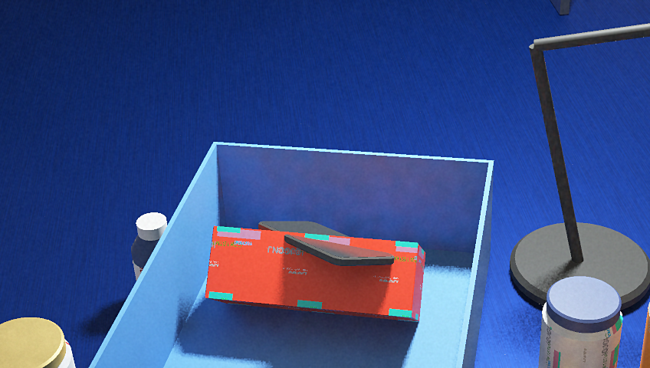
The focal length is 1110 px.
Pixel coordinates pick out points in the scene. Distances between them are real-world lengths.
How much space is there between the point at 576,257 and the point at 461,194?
13.5cm

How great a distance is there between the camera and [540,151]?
137.3 cm

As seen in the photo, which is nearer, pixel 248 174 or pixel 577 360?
pixel 577 360

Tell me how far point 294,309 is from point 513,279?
230 mm

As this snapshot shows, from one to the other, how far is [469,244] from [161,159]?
0.43 metres

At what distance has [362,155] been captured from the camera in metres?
1.16

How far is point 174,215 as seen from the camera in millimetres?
1086

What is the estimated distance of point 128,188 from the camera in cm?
135.2

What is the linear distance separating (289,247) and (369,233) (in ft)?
0.55

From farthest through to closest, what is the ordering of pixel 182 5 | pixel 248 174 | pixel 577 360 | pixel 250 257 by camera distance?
pixel 182 5 > pixel 248 174 > pixel 250 257 > pixel 577 360

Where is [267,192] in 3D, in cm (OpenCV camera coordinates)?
(-6.2, 0.9, 121.6)

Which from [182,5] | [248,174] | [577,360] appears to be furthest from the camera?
[182,5]

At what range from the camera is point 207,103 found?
151.7 cm

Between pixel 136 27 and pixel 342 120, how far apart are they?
44.9 cm

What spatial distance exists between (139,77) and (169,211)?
0.35 metres

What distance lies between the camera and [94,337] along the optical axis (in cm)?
112.4

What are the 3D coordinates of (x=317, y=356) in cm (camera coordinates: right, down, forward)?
(-0.7, 16.8, 107.9)

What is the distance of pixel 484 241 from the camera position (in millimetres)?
1083

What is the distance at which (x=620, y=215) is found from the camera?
1253 millimetres

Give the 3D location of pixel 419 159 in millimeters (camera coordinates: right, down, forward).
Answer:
(98, -25, 1152)

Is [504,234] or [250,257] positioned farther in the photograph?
[504,234]

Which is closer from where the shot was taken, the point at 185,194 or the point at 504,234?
the point at 185,194

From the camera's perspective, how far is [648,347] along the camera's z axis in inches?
37.11
